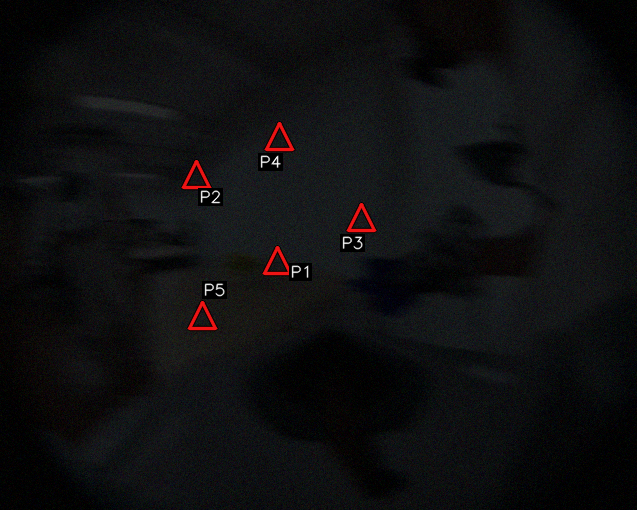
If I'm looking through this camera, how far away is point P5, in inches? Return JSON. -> {"answer_in": 17.0}
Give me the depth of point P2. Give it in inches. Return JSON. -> {"answer_in": 100.4}
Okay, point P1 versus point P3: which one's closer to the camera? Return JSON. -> {"answer": "point P3"}
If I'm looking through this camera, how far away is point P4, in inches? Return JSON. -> {"answer_in": 45.9}
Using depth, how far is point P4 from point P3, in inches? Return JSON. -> {"answer_in": 43.7}
